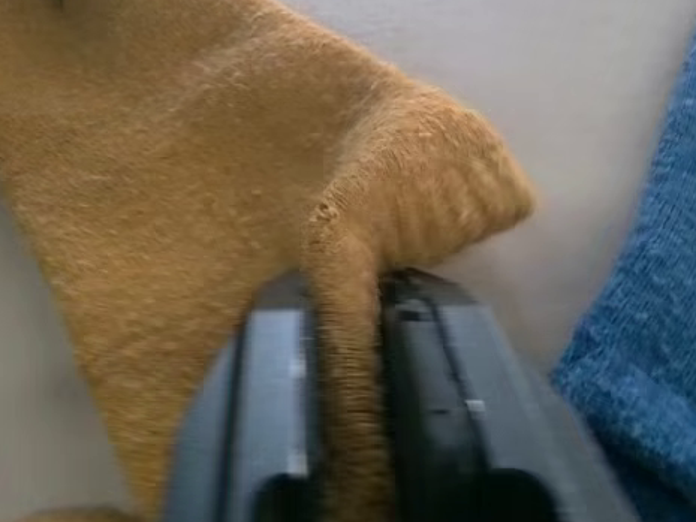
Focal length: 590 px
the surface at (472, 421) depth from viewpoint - 6 cm
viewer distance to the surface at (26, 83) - 12 cm
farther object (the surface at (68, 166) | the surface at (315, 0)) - the surface at (315, 0)
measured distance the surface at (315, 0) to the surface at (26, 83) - 7 cm
